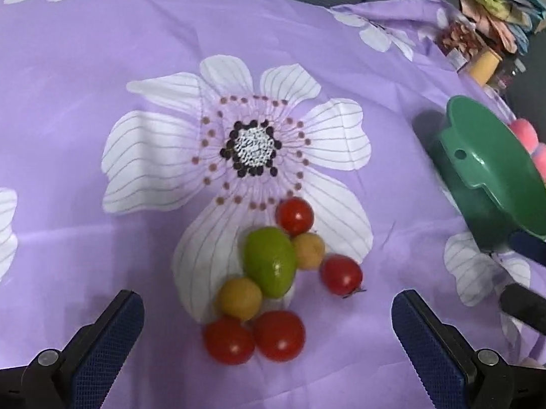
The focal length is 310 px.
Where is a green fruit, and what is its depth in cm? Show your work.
Pixel: (270, 262)
Edges: (269, 226), (269, 298)
Span in pixels = 298 - 226 = 72 px
Actual span ≈ 4.5 cm
Distance from the camera = focal length · actual span / span in pixels = 310 · 4.5 / 72 = 19.4 cm
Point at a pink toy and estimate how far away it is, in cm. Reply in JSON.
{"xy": [534, 146], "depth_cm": 50.7}
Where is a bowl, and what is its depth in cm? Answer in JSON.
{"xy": [498, 181], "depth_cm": 36.1}
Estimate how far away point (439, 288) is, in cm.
23.3
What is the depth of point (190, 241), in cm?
18.9
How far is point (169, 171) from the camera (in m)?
0.201
